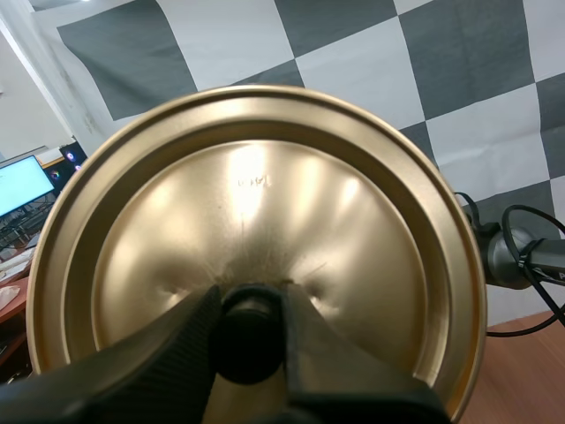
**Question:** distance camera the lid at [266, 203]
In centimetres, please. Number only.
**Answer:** 14.8

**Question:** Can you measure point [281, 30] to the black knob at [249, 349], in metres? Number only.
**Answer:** 0.505

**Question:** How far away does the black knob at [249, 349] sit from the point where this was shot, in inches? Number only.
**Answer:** 4.3

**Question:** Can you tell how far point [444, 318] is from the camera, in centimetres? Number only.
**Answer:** 14.4

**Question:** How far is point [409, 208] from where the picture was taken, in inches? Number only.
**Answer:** 5.9

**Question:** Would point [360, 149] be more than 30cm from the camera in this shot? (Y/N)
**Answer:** N.

